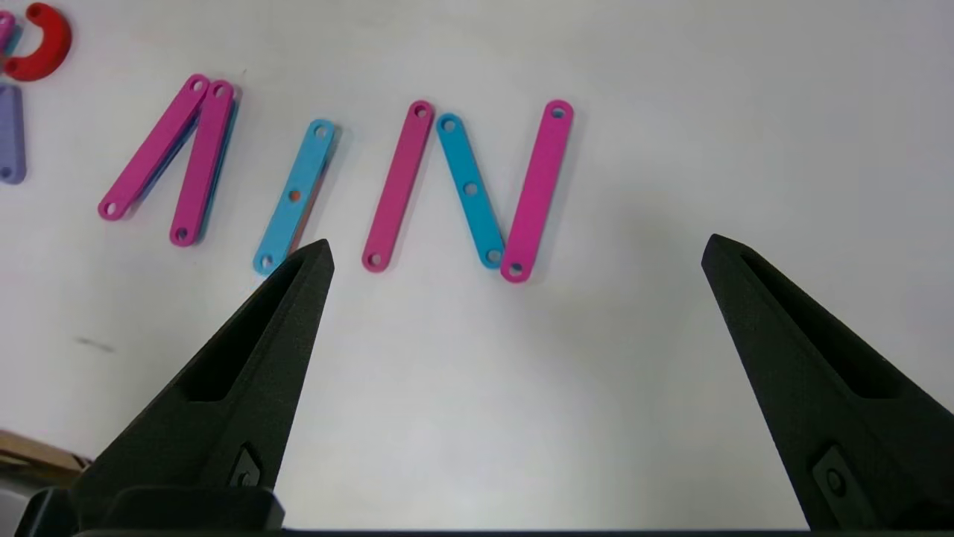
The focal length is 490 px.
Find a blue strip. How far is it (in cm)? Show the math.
Location: (478, 211)
Edges: (446, 114), (497, 268)
Size in pixels = sqrt((497 - 446)^2 + (268 - 114)^2) = 162 px
True size ≈ 11.8 cm
Distance = focal length * true size / size in pixels = 490 * 11.8 / 162 = 35.7 cm
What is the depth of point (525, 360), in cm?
31.3
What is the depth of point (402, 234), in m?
0.339
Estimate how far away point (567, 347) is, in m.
0.311
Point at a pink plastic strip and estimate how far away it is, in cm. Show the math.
Location: (399, 183)
Edges: (372, 271), (425, 101)
Size in pixels = sqrt((425 - 372)^2 + (271 - 101)^2) = 178 px
True size ≈ 12.8 cm
Distance = focal length * true size / size in pixels = 490 * 12.8 / 178 = 35.2 cm
